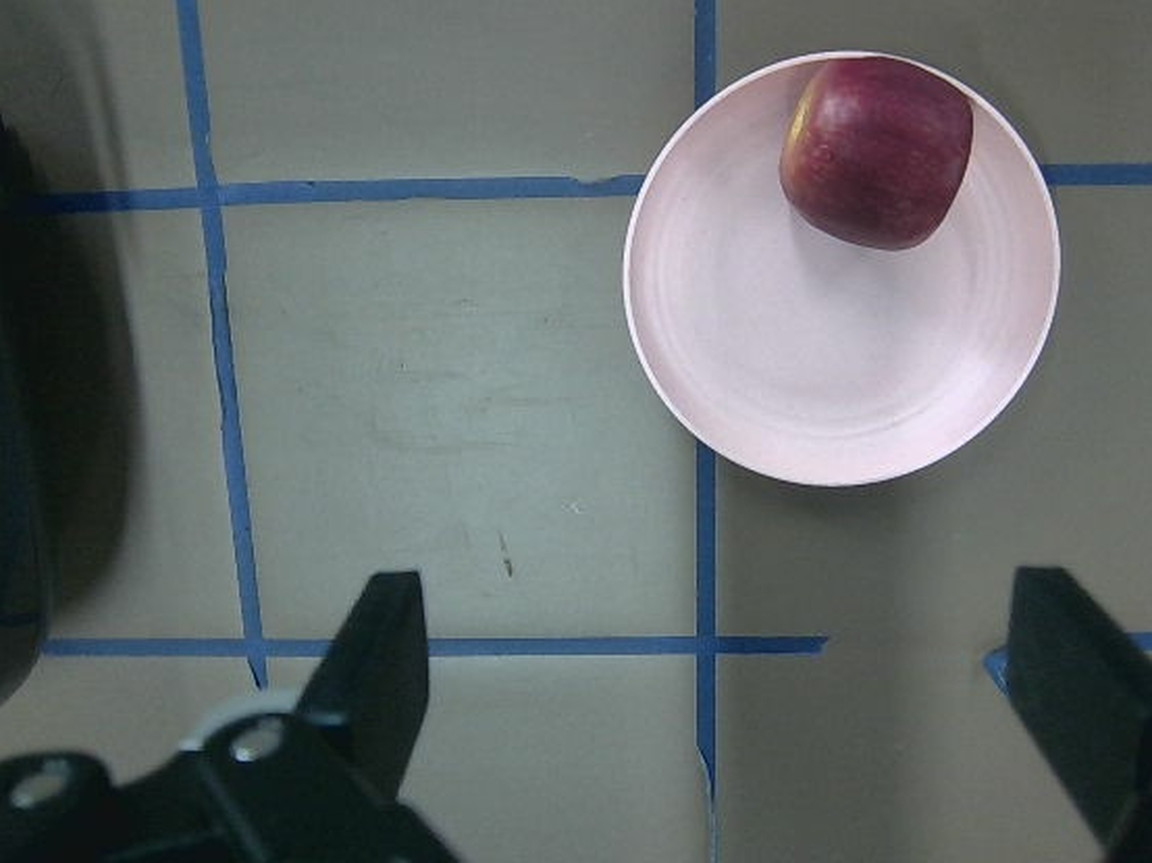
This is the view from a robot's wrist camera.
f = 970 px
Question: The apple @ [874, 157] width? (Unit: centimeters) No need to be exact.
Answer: Approx. 7 centimetres.

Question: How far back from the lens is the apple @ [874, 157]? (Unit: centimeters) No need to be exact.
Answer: Approx. 38 centimetres.

